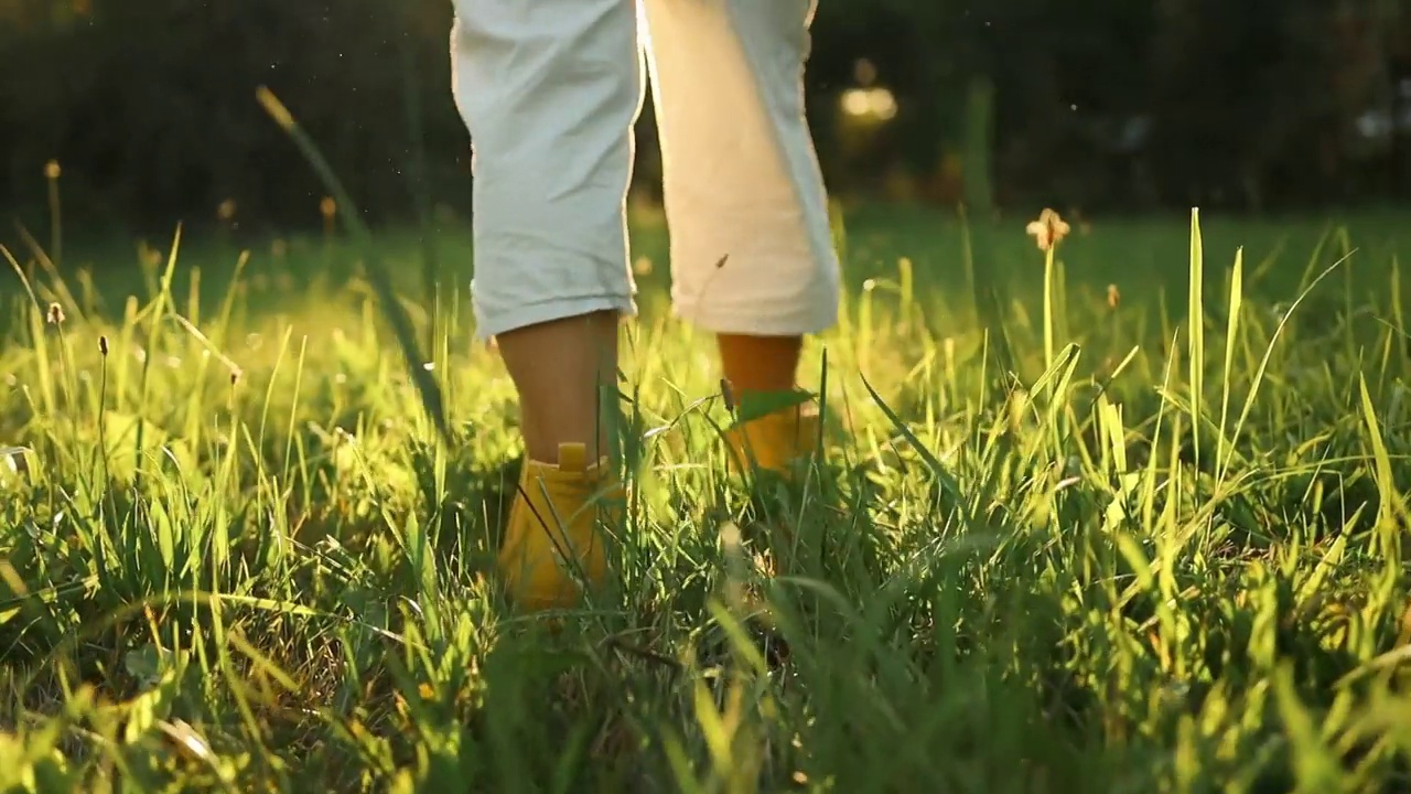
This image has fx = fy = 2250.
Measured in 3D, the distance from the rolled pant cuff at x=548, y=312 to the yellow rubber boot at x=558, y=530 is 0.2 m.
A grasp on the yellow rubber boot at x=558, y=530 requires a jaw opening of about 0.1 m.
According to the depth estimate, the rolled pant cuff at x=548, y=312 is 2.2 m from the camera.
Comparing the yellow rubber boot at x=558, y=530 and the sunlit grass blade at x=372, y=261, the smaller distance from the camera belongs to the sunlit grass blade.
